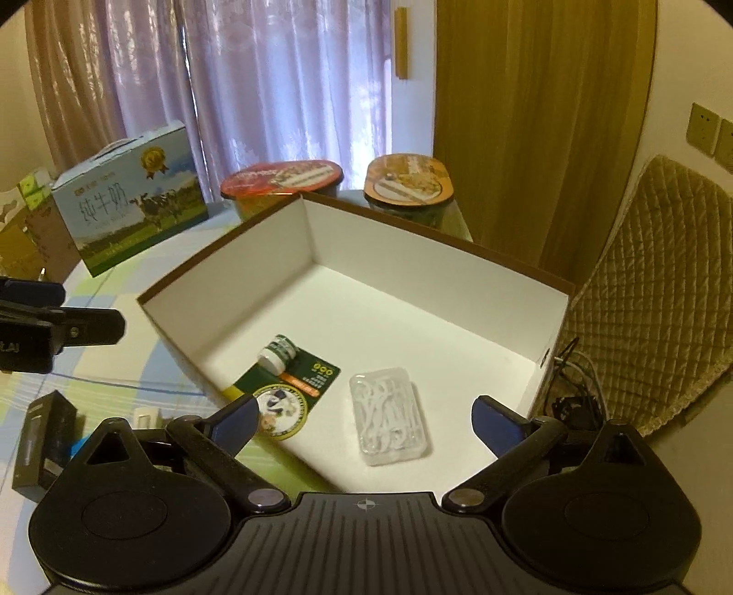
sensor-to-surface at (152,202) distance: 519 mm
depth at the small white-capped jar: 346 mm
